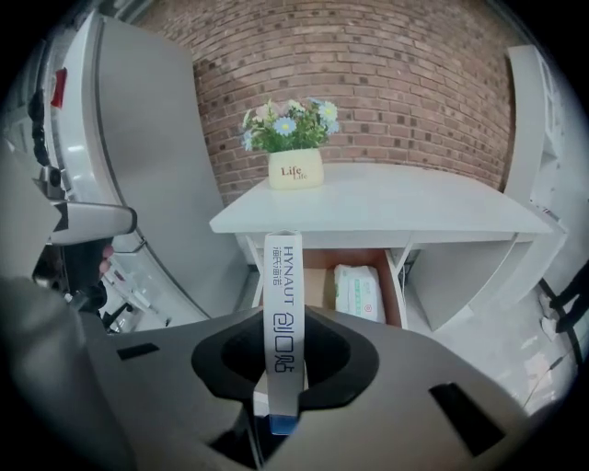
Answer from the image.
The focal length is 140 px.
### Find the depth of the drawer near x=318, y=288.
35.7 cm, roughly.

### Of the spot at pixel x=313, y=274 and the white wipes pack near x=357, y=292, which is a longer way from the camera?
The spot at pixel x=313, y=274 is the farther one.

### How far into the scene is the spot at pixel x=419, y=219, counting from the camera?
Estimated at 14.7 cm.

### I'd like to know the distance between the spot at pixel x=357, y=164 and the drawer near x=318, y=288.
The distance is about 56.5 cm.

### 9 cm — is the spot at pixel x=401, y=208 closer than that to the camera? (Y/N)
N

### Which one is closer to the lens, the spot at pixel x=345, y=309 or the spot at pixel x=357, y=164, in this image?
It's the spot at pixel x=345, y=309.

